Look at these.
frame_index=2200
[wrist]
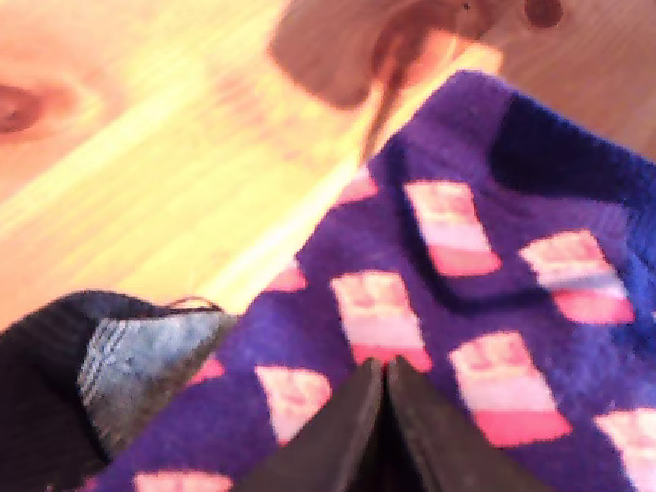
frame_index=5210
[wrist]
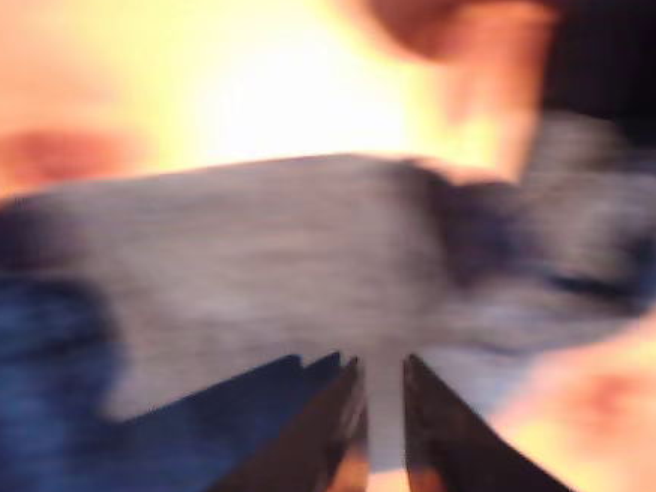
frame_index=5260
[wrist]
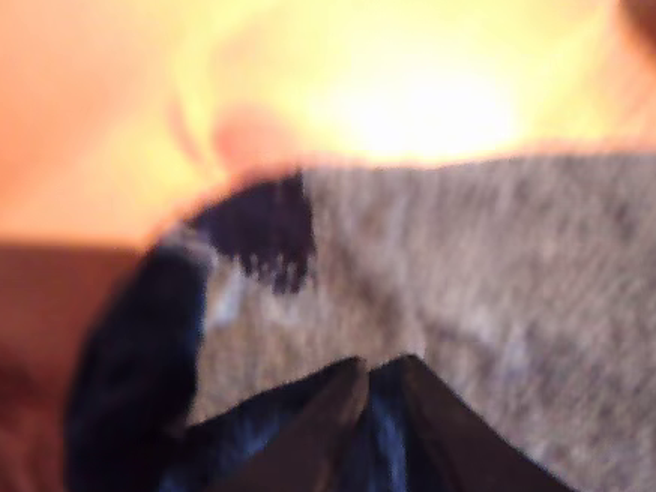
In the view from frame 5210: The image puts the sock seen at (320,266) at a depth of 6.7 inches.
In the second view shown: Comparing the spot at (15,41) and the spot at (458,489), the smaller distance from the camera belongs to the spot at (458,489).
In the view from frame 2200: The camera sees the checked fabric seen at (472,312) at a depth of 5.2 inches.
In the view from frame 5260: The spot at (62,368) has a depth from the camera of 5.3 inches.
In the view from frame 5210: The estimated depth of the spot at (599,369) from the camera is 7.4 inches.
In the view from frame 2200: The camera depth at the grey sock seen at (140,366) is 4.8 inches.
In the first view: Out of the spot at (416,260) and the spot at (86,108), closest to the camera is the spot at (416,260).
